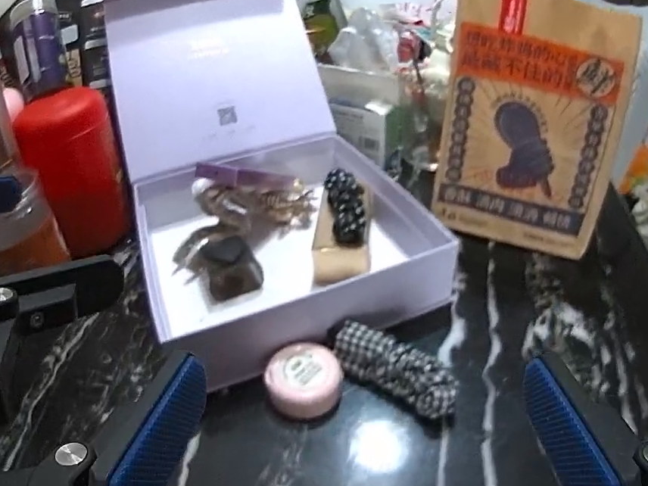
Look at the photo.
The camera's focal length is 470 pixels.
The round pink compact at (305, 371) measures 49 mm across.
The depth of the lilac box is 459 mm.
